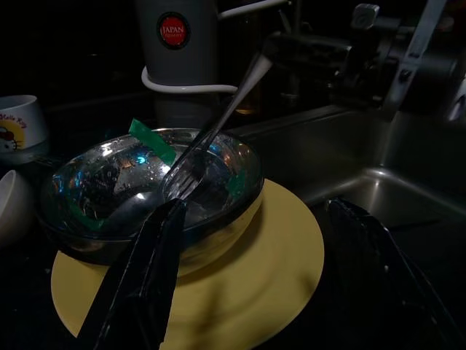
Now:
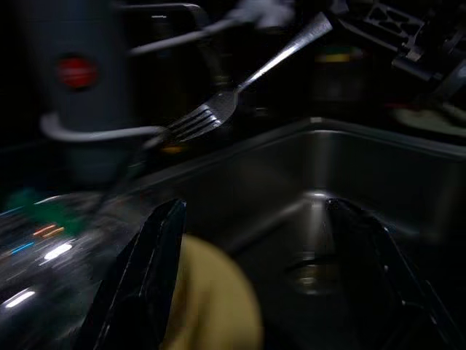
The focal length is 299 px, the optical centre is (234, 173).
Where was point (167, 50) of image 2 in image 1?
[252, 14]
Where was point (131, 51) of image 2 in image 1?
[222, 14]
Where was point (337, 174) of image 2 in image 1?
[403, 155]
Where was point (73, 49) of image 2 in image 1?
[174, 10]
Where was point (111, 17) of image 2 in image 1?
out of view
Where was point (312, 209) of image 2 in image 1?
[373, 186]
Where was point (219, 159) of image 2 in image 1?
[286, 125]
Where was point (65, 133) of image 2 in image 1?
[158, 85]
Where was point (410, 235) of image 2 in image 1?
out of view
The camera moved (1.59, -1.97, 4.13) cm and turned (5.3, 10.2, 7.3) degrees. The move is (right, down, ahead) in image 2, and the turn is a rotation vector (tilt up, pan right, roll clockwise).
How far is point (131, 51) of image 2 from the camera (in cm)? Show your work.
Match in image 1: (222, 14)
Lens distortion: small
With the camera's turn undone = (222, 14) rotated by (-5.3, -10.2, -7.3) degrees = (151, 50)
Disparity in x = 151 - 131 = 20 px
Pixels from centre = 151 - 234 = -83 px
Depth = (focal length * move right - pixels from centre * move ahead) / disparity = (299 * 1.59 - (-83) * 4.13) / 20 = (475.41 - (-342.79)) / 20 = 818.2 / 20 = 40.9 cm
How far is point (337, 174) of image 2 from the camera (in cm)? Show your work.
Match in image 1: (403, 155)
Lens distortion: small
With the camera's turn undone = (403, 155) rotated by (-5.3, -10.2, -7.3) degrees = (337, 167)
Disparity in y = 167 - 174 = -7 px, too small to triangulate
Estimated depth ~ 69.7 cm
